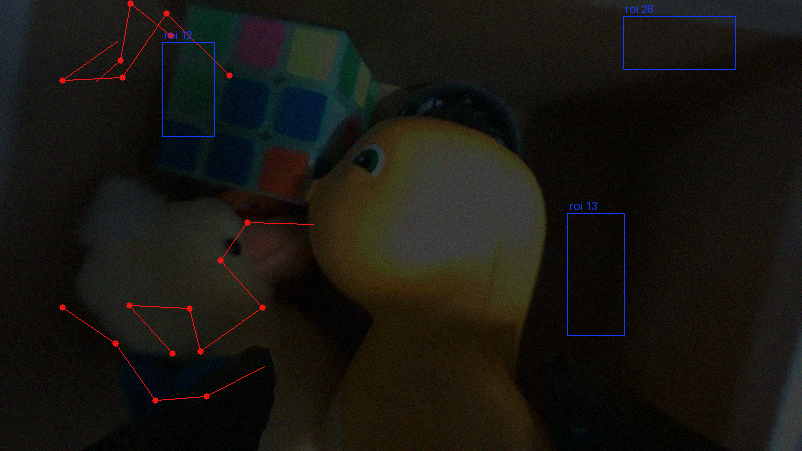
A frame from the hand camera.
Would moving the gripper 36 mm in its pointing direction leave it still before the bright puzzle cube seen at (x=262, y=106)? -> Yes.
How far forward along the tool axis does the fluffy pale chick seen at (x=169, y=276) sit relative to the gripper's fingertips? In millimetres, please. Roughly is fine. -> Approximately 30 mm.
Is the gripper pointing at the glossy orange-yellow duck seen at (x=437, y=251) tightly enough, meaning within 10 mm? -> No.
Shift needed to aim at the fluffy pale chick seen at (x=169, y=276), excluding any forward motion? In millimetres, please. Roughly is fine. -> 68 mm to the left, 6 mm up.
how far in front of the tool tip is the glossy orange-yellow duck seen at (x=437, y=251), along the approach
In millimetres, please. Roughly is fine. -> Approximately 18 mm.
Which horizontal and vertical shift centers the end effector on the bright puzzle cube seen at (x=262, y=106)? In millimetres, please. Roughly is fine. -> 44 mm to the left, 49 mm up.
